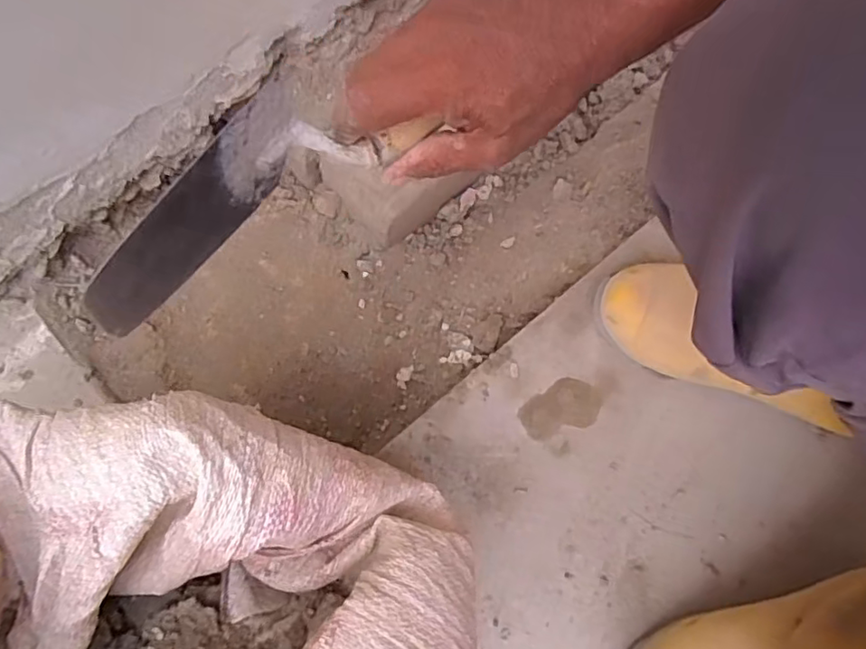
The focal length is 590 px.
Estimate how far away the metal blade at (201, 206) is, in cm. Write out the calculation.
Opposite edges: (293, 100), (98, 324)
Actual span ~ 14.7 cm
Apparent span = sqrt((293 - 98)**2 + (324 - 100)**2) = 297 px
Distance = focal length * actual span / apparent span = 590 * 14.7 / 297 = 29.2 cm
